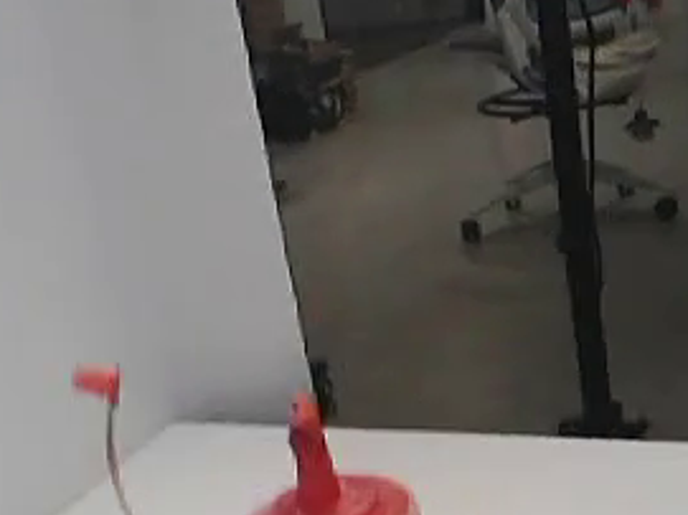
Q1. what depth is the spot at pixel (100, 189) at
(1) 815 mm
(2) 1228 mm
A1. (1) 815 mm

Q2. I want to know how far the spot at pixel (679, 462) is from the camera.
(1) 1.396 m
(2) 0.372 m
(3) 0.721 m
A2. (3) 0.721 m

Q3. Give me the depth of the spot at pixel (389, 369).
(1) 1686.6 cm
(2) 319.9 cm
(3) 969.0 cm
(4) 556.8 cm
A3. (2) 319.9 cm

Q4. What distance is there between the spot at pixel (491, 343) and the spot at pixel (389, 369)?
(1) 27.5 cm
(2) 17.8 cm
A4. (1) 27.5 cm

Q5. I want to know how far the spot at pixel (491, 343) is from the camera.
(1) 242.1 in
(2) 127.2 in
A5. (2) 127.2 in

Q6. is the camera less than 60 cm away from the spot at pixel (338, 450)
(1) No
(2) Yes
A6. (1) No

